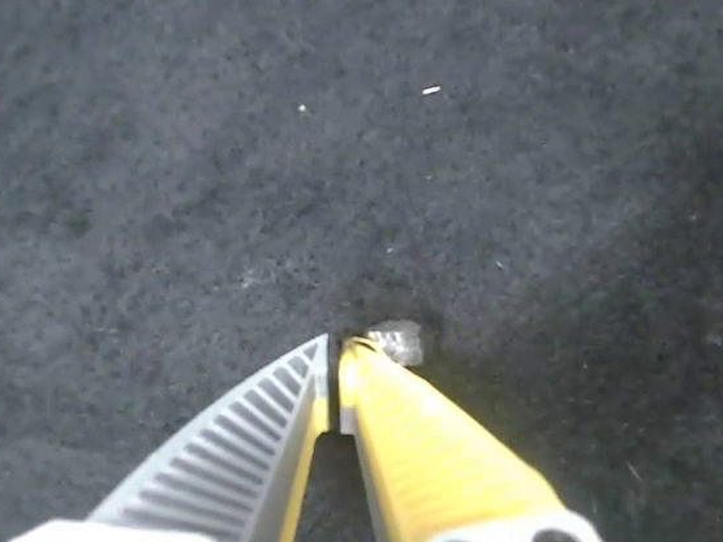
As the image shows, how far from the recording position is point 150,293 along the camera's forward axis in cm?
12.0

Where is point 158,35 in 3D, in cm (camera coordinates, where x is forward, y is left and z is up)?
(10.9, 3.7, 4.3)

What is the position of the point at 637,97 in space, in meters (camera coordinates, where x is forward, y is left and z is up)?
(0.108, -0.051, 0.032)

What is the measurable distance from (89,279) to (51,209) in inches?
0.60

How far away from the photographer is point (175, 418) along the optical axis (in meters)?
0.126

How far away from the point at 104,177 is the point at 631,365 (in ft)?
0.363

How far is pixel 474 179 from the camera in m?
0.113

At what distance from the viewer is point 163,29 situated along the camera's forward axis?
0.108m

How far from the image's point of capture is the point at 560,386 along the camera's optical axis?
0.121m

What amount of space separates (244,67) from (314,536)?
0.325ft

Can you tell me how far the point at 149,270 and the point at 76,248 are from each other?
1.5cm

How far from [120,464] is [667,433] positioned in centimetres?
11.6

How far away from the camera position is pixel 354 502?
0.424ft

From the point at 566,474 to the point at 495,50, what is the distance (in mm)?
88

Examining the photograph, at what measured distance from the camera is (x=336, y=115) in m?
0.111

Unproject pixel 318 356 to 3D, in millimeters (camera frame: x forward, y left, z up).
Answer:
(115, 8, -17)

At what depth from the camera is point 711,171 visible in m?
0.111

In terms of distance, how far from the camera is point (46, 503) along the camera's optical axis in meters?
0.132
